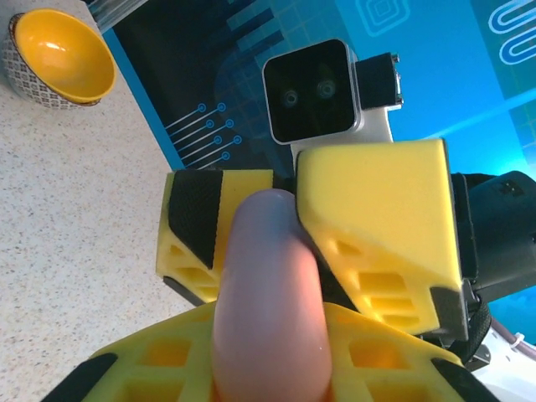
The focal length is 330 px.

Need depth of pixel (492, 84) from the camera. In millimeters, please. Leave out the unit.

550

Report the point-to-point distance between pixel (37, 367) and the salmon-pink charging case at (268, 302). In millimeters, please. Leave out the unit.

352

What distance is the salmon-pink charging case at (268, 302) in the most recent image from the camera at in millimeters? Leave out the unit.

57

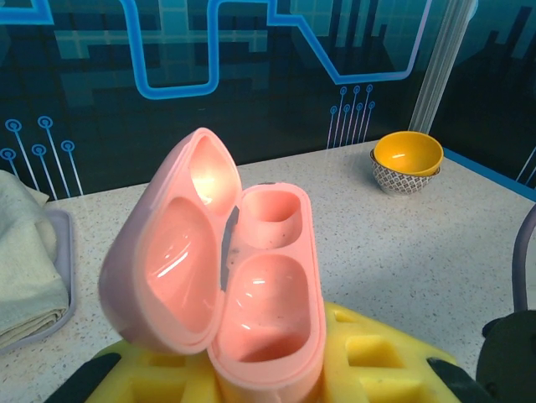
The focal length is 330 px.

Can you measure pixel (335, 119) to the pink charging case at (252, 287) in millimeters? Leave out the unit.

693

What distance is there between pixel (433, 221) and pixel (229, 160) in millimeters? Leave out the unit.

526

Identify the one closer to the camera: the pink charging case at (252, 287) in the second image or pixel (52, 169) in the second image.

pink charging case at (252, 287) in the second image

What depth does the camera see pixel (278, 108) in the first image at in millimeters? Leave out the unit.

159

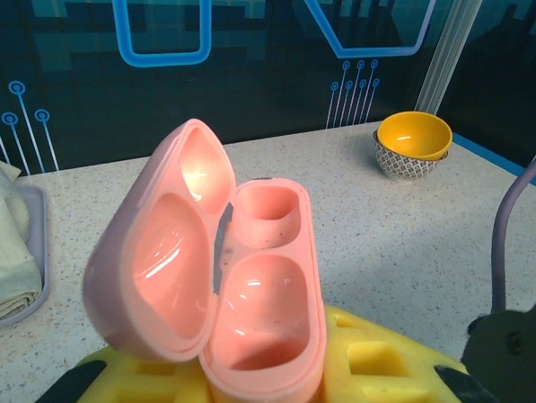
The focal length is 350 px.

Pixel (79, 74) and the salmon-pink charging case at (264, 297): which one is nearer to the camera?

salmon-pink charging case at (264, 297)

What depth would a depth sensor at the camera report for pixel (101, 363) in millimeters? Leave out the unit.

64

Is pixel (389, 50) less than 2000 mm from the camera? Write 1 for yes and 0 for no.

1

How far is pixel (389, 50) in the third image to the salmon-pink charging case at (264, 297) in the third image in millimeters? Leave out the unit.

753

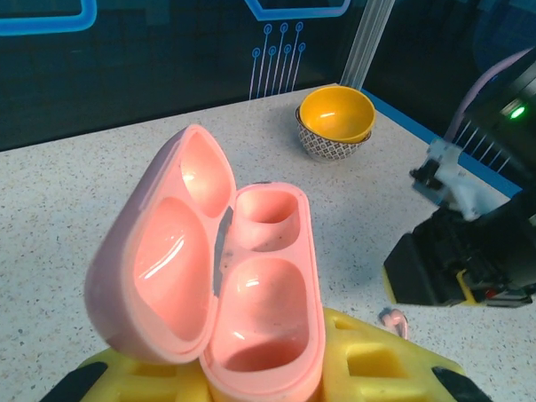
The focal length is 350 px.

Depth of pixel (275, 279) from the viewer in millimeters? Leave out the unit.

74

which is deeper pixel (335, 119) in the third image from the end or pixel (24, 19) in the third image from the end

pixel (335, 119) in the third image from the end

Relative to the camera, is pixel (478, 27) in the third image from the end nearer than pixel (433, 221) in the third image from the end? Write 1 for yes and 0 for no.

0

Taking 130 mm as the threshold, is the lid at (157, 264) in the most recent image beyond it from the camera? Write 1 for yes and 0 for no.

0

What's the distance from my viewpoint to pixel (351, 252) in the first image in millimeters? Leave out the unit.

67

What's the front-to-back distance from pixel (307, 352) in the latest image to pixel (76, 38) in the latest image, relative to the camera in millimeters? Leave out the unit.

361

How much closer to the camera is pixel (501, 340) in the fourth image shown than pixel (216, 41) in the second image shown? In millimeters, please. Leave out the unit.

139

